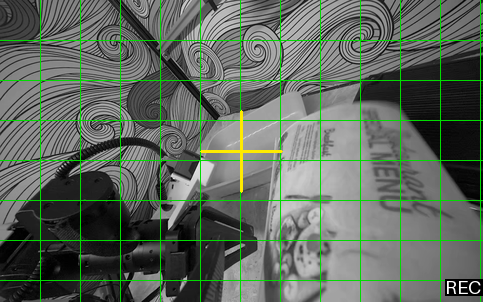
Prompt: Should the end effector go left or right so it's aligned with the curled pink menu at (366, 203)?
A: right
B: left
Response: A: right

